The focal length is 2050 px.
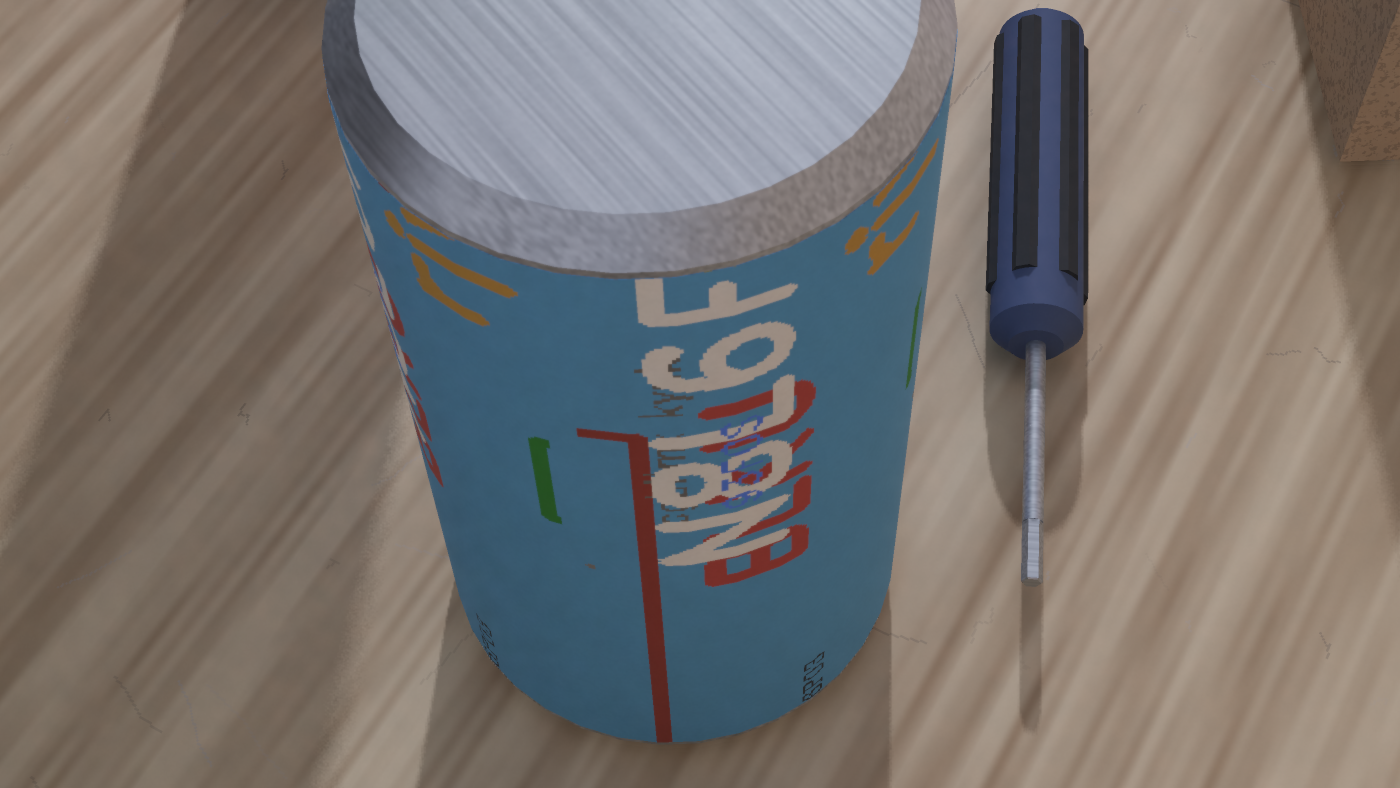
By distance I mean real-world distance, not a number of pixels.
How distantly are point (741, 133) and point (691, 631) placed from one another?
8.3cm

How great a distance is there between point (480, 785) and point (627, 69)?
128 mm

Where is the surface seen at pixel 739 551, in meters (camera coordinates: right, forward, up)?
(0.005, 0.246, -0.019)

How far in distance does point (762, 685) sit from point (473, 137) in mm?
108

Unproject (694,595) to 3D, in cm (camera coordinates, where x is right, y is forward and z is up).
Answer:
(-0.1, 25.3, -2.5)

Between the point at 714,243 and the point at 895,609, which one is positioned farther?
the point at 895,609

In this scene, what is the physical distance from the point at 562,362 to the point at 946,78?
0.049 m

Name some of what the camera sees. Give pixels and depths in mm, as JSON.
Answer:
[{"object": "screwdriver", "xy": [1038, 222], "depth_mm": 326}]

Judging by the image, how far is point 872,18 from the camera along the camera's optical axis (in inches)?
8.15

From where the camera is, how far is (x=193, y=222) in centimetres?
34.9

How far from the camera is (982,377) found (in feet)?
1.078

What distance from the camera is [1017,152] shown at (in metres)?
0.335

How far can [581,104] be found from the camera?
0.662ft

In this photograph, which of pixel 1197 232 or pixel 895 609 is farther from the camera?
pixel 1197 232

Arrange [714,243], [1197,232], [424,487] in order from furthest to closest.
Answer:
[1197,232], [424,487], [714,243]

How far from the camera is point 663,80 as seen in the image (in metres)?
0.203

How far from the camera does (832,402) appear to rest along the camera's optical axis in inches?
8.97

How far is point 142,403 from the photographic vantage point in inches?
12.97
